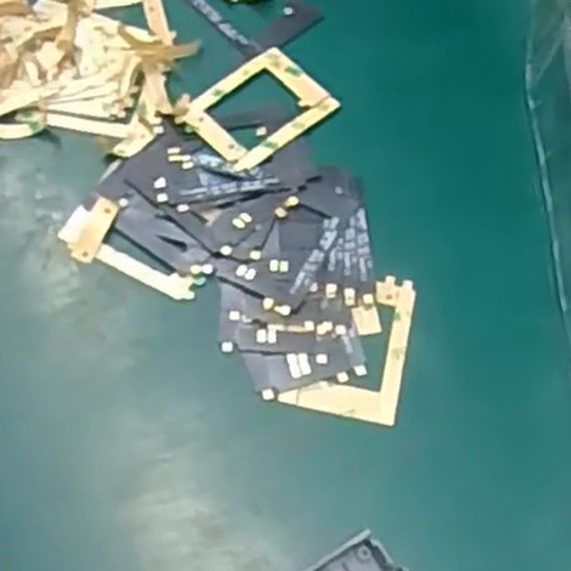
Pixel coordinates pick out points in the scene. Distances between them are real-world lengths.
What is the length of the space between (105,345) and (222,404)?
0.05m

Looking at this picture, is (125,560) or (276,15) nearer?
(125,560)

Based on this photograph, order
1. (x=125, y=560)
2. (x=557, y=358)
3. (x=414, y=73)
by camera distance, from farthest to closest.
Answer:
(x=414, y=73)
(x=557, y=358)
(x=125, y=560)

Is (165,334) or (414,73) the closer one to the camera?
(165,334)

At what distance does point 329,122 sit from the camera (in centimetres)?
36.7

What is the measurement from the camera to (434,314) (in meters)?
0.34

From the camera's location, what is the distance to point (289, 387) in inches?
12.43

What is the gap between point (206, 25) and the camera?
1.267ft

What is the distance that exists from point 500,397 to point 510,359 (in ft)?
0.05

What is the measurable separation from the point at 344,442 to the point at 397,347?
0.04 m

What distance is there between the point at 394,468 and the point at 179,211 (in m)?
0.12

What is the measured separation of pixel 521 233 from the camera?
34.9cm

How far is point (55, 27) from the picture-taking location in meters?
0.37

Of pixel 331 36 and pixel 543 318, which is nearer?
pixel 543 318

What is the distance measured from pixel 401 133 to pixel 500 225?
55 mm

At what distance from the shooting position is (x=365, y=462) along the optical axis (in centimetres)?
30.6

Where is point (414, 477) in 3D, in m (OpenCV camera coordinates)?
(0.043, 0.063, 0.305)

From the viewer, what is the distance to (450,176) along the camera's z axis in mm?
362

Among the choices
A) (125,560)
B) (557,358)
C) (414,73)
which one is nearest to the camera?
(125,560)

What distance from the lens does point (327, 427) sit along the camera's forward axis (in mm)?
311

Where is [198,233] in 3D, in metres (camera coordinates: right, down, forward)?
(-0.032, -0.019, 0.338)

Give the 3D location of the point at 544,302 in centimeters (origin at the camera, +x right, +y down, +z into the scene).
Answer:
(9.5, 0.6, 33.3)

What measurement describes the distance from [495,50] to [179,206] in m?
0.15
